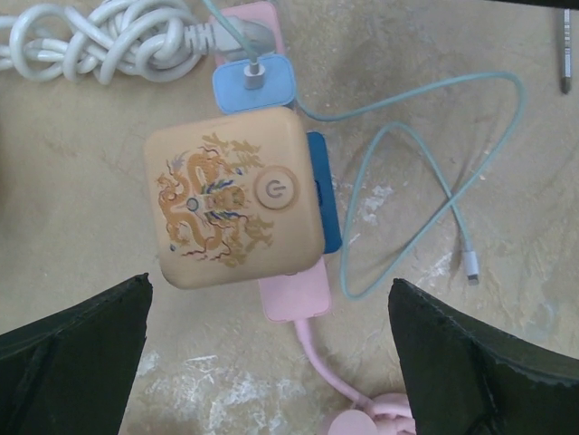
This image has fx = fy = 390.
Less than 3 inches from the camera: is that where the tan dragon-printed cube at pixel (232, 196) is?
no
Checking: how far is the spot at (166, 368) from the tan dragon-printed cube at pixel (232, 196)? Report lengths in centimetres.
About 19.8 centimetres, straight-line.
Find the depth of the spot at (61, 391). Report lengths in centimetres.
Around 8.6 centimetres.
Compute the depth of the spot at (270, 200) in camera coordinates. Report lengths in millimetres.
That's 127 millimetres.
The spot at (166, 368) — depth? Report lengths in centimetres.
About 27.5 centimetres from the camera.
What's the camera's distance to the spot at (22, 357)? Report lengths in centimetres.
Roughly 7.4 centimetres.
